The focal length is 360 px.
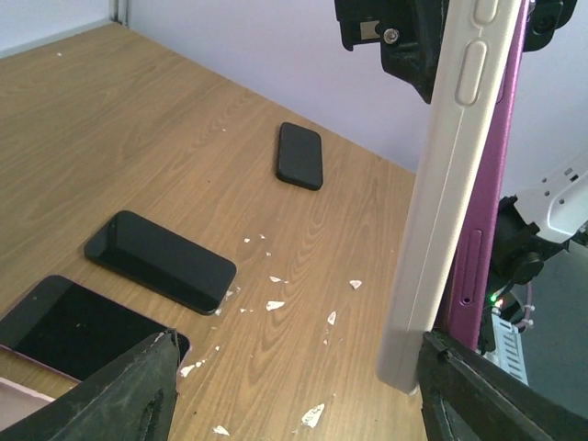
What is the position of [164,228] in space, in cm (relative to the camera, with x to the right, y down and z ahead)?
(-14.3, 0.5, 40.3)

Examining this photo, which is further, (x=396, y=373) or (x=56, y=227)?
(x=56, y=227)

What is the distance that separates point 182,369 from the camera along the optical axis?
1.052 feet

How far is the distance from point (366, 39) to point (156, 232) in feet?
0.99

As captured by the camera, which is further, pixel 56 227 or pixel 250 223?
pixel 250 223

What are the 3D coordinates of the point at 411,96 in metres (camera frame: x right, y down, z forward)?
(0.223, -0.242, 0.677)

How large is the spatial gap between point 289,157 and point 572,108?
500 millimetres

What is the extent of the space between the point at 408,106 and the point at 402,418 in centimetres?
54.7

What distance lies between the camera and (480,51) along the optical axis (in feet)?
0.23

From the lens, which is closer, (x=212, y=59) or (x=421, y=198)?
(x=421, y=198)

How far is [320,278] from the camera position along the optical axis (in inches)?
17.61

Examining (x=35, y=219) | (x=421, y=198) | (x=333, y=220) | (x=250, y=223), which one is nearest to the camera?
(x=421, y=198)

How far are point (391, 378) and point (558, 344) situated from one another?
581mm

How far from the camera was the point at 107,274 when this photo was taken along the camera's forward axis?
0.35 meters

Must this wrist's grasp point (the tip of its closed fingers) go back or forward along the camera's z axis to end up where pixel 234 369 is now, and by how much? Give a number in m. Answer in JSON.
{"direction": "forward", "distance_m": 0.242}

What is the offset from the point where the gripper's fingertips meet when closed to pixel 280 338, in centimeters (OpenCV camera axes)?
(-1.3, 8.5, 28.0)

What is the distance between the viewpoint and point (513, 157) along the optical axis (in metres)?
0.70

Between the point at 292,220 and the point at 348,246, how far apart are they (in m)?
0.09

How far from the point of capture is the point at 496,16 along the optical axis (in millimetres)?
71

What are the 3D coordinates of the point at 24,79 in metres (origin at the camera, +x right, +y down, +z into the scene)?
(-0.371, -0.200, 0.493)

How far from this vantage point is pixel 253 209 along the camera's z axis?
0.49 metres

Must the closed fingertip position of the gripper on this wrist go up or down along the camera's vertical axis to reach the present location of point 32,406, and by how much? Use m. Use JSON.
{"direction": "down", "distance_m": 0.101}

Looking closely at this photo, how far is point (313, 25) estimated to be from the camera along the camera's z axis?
0.65m

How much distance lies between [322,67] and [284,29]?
0.321 ft

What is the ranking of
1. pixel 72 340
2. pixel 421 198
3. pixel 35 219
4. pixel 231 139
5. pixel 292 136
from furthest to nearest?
pixel 292 136
pixel 231 139
pixel 35 219
pixel 72 340
pixel 421 198

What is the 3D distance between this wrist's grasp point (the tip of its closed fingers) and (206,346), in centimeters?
27.3

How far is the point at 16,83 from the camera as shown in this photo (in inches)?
18.95
